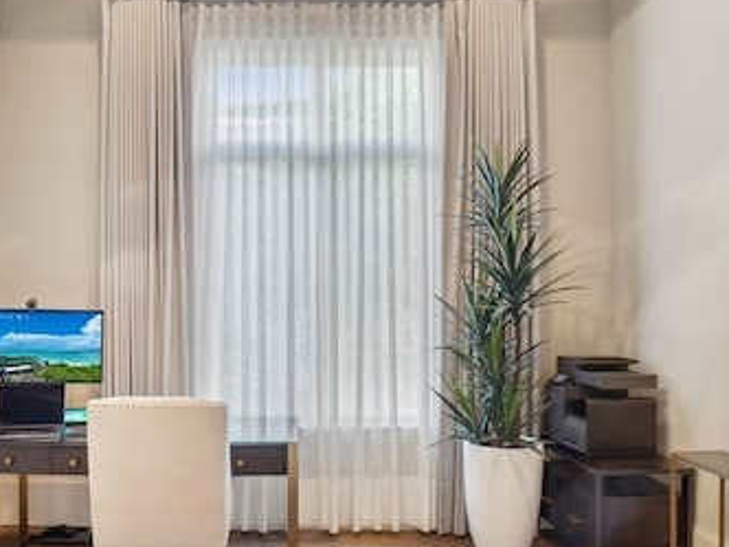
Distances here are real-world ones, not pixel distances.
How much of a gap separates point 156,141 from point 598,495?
302 centimetres

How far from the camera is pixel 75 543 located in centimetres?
331

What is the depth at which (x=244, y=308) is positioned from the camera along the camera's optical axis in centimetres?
362

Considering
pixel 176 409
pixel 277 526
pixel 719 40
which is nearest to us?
pixel 176 409

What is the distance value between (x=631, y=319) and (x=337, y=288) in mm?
1695

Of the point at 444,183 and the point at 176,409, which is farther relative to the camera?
the point at 444,183

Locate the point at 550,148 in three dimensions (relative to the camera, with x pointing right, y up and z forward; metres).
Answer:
(1.11, 0.75, 3.94)

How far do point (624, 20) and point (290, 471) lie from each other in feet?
10.4

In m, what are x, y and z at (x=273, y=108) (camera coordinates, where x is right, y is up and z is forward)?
(-0.56, 0.97, 3.71)

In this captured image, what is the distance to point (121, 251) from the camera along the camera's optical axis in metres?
3.53

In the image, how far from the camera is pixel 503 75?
12.5ft

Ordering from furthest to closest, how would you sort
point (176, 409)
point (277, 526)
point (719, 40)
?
point (277, 526)
point (719, 40)
point (176, 409)

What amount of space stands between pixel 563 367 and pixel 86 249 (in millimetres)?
2883

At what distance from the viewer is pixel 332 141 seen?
371 cm

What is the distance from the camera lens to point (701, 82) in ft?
10.3

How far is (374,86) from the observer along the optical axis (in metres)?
3.78

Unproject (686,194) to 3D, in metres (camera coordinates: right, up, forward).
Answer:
(1.56, 0.38, 3.23)

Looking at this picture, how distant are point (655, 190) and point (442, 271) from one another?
1.19m

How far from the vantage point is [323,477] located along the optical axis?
11.9 ft

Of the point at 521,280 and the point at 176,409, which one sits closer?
the point at 176,409

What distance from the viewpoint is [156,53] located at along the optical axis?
143 inches

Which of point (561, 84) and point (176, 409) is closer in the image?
point (176, 409)

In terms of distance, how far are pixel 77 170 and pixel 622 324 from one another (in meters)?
3.38
